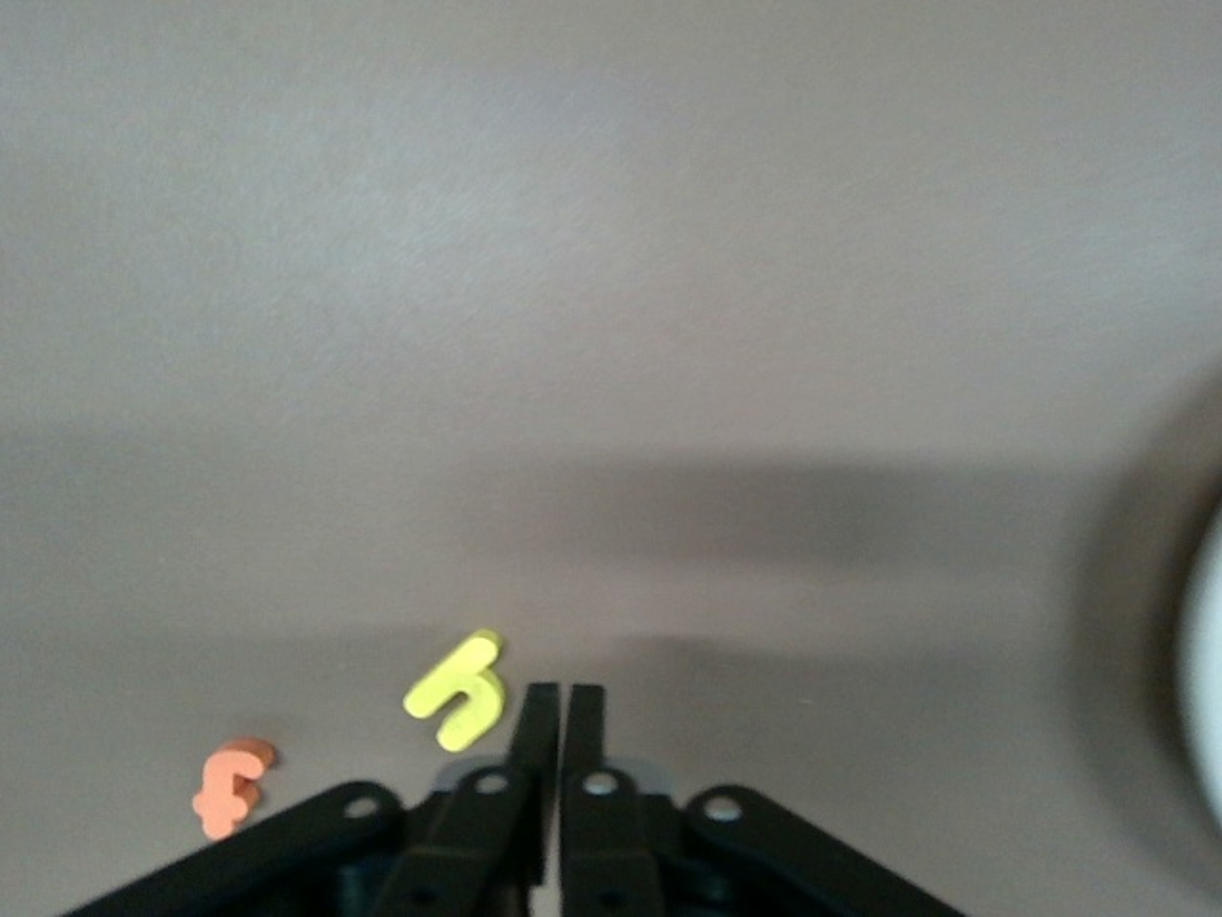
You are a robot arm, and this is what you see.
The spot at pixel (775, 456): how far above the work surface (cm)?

0.0 cm

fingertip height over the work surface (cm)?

5.9 cm

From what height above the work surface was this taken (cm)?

21.3 cm

